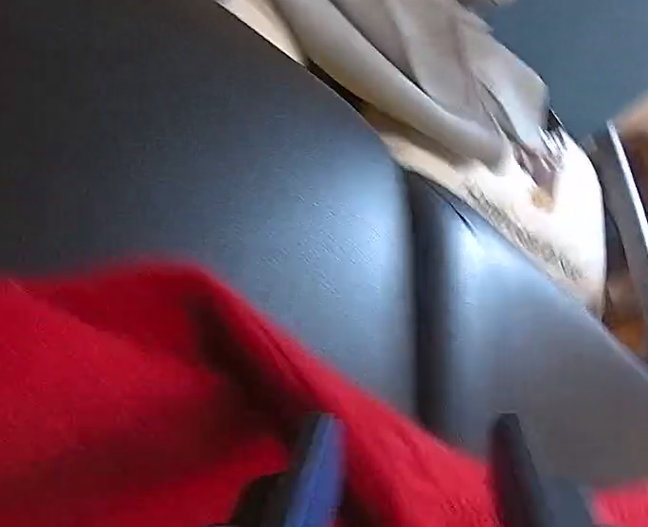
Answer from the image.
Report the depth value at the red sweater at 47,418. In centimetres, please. The red sweater at 47,418 sits about 12.5 centimetres away.
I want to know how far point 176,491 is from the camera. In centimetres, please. Somewhere near 14.4 centimetres.
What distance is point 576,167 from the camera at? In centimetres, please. About 83.2 centimetres.
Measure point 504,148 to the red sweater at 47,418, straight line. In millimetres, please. I get 575 millimetres.
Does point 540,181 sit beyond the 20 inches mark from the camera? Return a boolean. True
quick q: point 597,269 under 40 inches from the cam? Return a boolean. True
